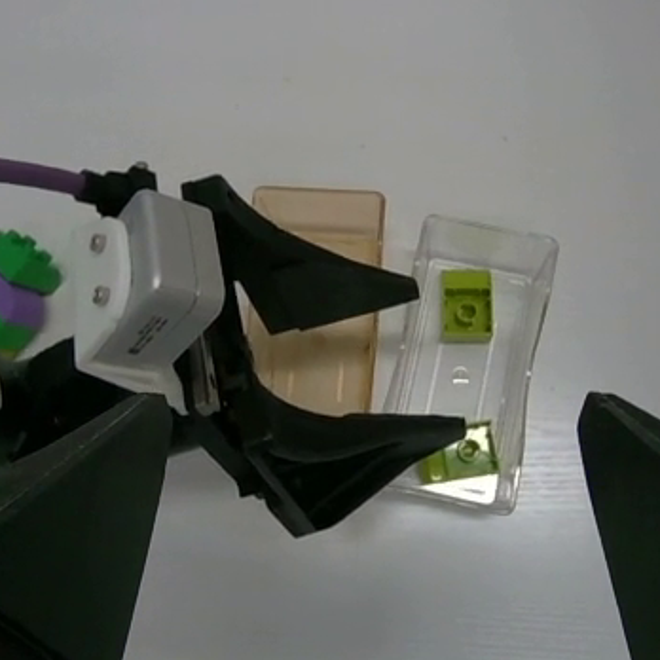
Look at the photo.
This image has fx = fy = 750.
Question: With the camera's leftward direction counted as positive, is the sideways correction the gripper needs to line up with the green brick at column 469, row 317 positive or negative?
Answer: Negative.

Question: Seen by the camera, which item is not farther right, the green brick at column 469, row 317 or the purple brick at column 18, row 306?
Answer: The purple brick.

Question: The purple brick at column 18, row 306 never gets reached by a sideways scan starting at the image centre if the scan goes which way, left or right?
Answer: Right.

